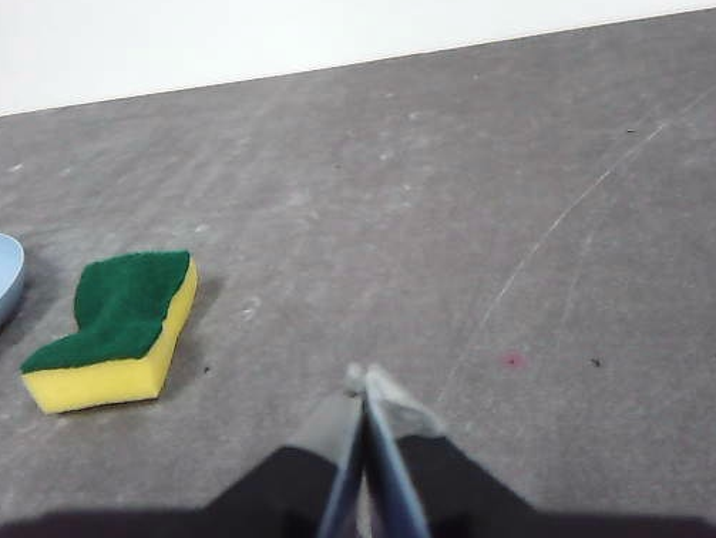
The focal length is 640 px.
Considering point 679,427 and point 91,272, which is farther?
point 91,272

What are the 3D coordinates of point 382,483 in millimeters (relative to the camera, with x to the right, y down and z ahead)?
(4, 35, 106)

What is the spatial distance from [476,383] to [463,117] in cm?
32.6

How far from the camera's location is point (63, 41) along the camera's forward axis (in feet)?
2.659

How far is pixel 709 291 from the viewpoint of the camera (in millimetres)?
316

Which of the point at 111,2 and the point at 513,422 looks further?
the point at 111,2

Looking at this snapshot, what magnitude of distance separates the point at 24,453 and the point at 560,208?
0.330 m

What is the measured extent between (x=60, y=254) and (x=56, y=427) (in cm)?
20.2

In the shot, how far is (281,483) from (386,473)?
0.021 meters

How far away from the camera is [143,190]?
22.30 inches

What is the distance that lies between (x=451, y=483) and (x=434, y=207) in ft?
1.189

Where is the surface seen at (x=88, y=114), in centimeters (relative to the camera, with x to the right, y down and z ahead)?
(-33.6, -19.3, 80.8)

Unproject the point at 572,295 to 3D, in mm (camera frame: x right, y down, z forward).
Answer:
(112, 14, 334)

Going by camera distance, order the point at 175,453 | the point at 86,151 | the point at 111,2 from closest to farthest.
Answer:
the point at 175,453, the point at 86,151, the point at 111,2

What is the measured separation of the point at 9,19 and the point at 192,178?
437 mm

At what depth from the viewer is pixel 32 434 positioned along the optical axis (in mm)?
328

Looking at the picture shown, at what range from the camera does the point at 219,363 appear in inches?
13.62

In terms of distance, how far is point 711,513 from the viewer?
0.736ft

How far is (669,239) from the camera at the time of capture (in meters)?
0.355

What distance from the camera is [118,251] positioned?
1.574 feet

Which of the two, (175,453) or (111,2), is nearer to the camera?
(175,453)

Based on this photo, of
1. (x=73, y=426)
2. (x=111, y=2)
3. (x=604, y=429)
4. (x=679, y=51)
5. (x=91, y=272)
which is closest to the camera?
(x=604, y=429)

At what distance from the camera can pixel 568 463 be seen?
0.252m
